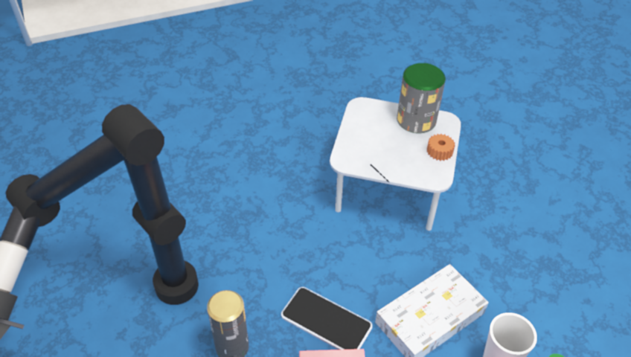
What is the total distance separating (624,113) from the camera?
1.434m

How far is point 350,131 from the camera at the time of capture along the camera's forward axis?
3.931ft

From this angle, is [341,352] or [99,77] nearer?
[341,352]

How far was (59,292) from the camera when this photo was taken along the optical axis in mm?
1113

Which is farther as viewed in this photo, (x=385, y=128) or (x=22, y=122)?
(x=22, y=122)

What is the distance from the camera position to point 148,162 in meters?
0.850

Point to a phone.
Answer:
[326, 320]

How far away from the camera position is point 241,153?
1.336 meters

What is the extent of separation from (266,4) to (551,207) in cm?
88.3

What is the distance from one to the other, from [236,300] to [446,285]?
359mm

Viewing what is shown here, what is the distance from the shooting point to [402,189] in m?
1.279

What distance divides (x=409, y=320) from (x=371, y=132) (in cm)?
34.9

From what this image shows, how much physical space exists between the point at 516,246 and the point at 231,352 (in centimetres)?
54.6

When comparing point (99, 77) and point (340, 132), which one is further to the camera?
point (99, 77)

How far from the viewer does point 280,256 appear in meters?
1.168

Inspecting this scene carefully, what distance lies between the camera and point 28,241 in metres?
0.955

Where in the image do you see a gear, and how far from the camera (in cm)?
[440,147], 114.2 cm

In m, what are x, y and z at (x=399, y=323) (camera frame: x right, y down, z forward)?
(0.134, 0.230, 1.043)

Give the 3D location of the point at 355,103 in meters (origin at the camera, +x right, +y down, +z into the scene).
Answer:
(0.076, -0.144, 1.250)
